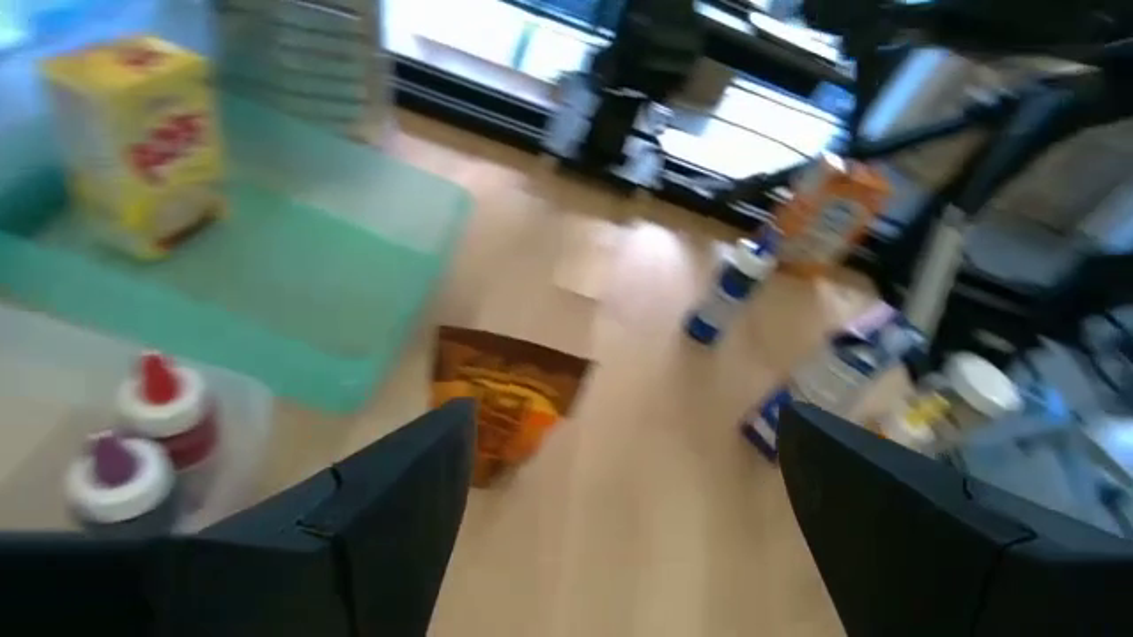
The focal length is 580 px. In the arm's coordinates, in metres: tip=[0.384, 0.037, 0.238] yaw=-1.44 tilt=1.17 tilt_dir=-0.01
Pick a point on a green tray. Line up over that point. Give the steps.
Green tray: pixel (285, 299)
Spot straight below the gripper: below the picture
Offset right in the picture ≈ -0.144 m
Offset up in the picture ≈ 0.229 m
Picture right, in the arm's axes = (cos(yaw), sin(yaw)) = (cos(-1.44), sin(-1.44)) = (0.130, -0.991)
Picture up, in the arm's axes = (-sin(yaw), cos(yaw)) = (0.991, 0.130)
Move = offset right * picture right + offset up * picture up = -0.144 * (0.130, -0.991) + 0.229 * (0.991, 0.130) = (0.208, 0.172) m
New position = tip + move = (0.384, 0.037) + (0.208, 0.172) = (0.592, 0.209) m
Distance to move = sqrt(0.208^2 + 0.172^2) = 0.270 m
Lined up before moving (within 0.02 m)? 0.270 >= 0.02, so no
